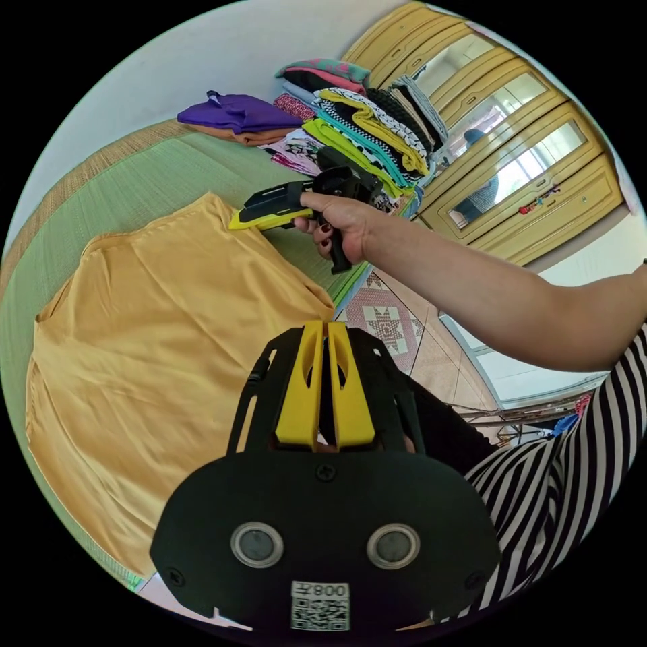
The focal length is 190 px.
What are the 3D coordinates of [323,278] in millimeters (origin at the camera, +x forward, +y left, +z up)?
(506, 7, 141)

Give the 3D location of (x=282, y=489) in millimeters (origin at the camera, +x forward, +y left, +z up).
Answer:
(42, 12, -46)

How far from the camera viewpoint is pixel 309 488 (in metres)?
0.043

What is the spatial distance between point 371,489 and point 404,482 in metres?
0.011

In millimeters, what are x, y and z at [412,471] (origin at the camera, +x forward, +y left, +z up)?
(45, -27, -44)

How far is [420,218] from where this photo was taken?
4.776 feet

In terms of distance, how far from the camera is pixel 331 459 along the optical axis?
51 mm

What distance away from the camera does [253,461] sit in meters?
0.049

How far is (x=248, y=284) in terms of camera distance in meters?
0.370

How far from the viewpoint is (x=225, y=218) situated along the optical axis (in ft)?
1.265

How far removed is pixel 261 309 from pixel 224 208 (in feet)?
0.999

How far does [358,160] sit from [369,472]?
2.686 feet

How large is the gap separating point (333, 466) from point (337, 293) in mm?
519

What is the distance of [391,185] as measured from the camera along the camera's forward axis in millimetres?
550

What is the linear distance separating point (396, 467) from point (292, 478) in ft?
0.103

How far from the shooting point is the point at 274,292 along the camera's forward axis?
38.2 cm

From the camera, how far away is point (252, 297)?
0.364 metres
